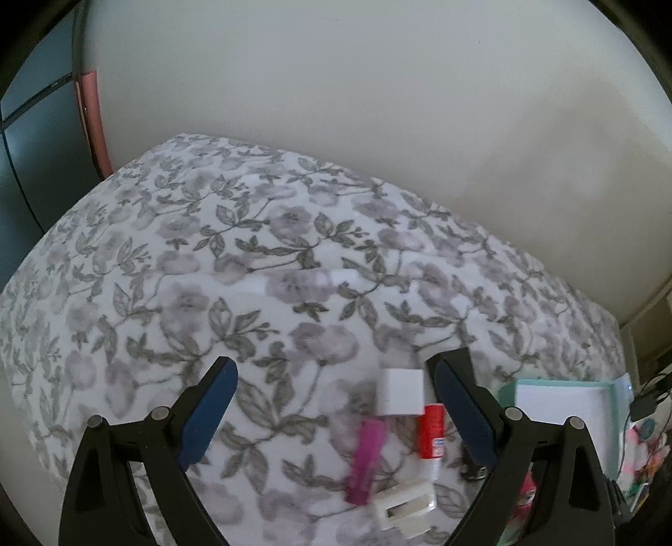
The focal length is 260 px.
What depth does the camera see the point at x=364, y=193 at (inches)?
16.4in from the camera.
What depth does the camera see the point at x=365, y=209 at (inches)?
15.3in from the camera.
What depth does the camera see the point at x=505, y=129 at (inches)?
12.4in from the camera.
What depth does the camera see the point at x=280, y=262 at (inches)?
11.8in from the camera.
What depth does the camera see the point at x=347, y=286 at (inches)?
11.4in from the camera.
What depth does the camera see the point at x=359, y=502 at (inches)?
5.7in from the camera.
